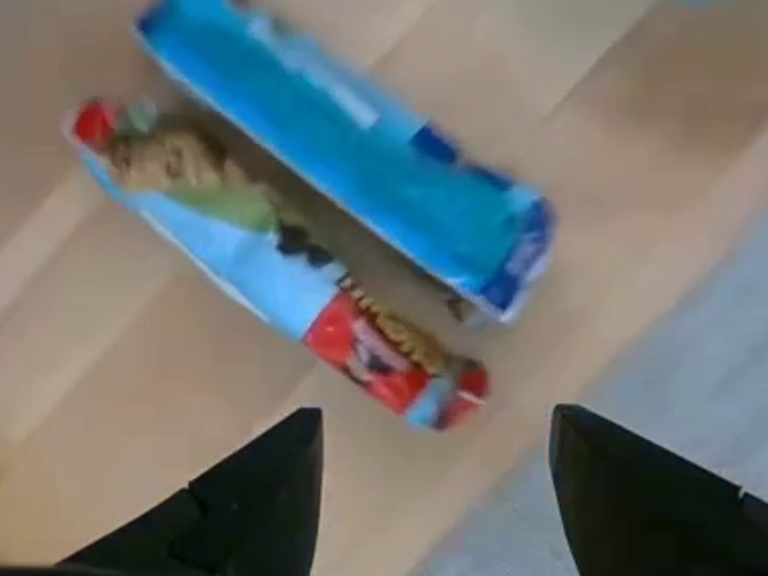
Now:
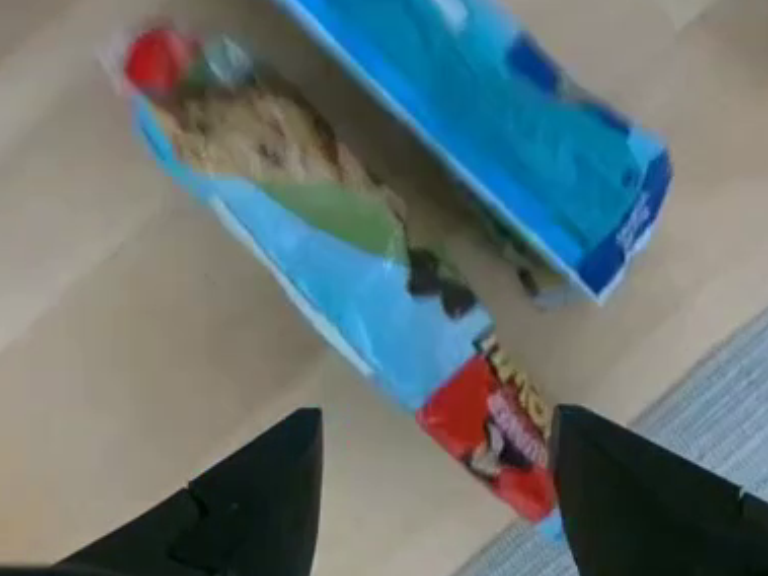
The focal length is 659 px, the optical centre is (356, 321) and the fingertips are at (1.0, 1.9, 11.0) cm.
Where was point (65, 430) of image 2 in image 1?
[114, 453]
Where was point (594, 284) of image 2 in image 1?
[498, 304]
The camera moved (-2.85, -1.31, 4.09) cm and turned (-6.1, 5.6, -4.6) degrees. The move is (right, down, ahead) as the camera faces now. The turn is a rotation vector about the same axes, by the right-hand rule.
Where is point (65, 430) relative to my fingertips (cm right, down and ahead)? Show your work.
Same point in image 1: (114, 453)
Lens distortion: small
With the camera's turn undone = (114, 453) rotated by (6.1, -5.6, 4.6) degrees = (35, 362)
Parallax in y = 362 − 430 = -68 px
Pixels from centre = 362 − 321 = 41 px
Depth = (focal length × move down − pixels from centre × move ahead) ÷ parallax = (659 × (-1.31) − 41 × 4.09) ÷ (-68) = (-863.29 − 167.69) ÷ (-68) = -1030.98 ÷ (-68) = 15.2 cm
Right of the camera = (x − centre x) × depth ÷ focal length = (65 − 356) × 15.2 ÷ 659 = -6.7 cm
Down from the camera = (y − centre y) × depth ÷ focal length = (430 − 321) × 15.2 ÷ 659 = 2.5 cm
Offset = (right, down, depth) − fingertips = (-6.7, 2.5, 15.2) − (1.0, 1.9, 11.0) = (-7.7, 0.6, 4.2) cm
Would the fingertips close on that exact spot? no
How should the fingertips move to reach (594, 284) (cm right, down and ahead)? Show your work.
Same point in image 1: (498, 304)
Lens distortion: small
With the camera's turn undone = (498, 304) rotated by (6.1, -5.6, 4.6) degrees = (436, 243)
Parallax in x = 436 − 594 = -158 px
Pixels from centre = 436 − 356 = 80 px
Depth = (focal length × move right − pixels from centre × move ahead) ÷ parallax = (659 × (-2.85) − 80 × 4.09) ÷ (-158) = (-1878.15 − 327.2) ÷ (-158) = -2205.35 ÷ (-158) = 14.0 cm
Right of the camera = (x − centre x) × depth ÷ focal length = (594 − 356) × 14.0 ÷ 659 = 5.1 cm
Down from the camera = (y − centre y) × depth ÷ focal length = (284 − 321) × 14.0 ÷ 659 = -0.8 cm
Offset = (right, down, depth) − fingertips = (5.1, -0.8, 14.0) − (1.0, 1.9, 11.0) = (4.1, -2.7, 3.0) cm
Would the fingertips close on that exact spot? no
